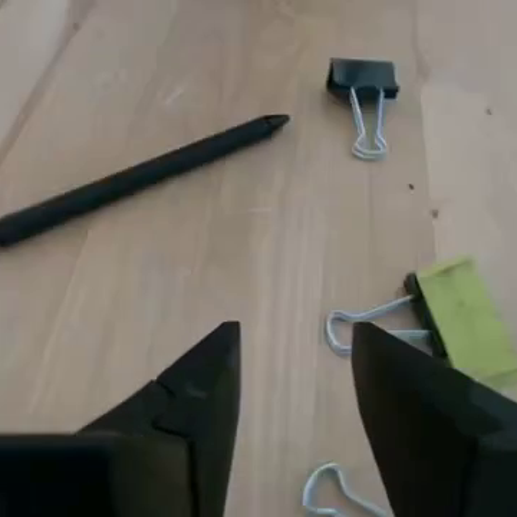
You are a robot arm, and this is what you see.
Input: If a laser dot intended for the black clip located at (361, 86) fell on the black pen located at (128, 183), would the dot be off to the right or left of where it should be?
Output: Left
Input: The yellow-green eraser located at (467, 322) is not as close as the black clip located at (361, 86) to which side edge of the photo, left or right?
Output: Left
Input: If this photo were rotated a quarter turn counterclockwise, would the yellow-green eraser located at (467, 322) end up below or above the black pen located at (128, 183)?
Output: Above
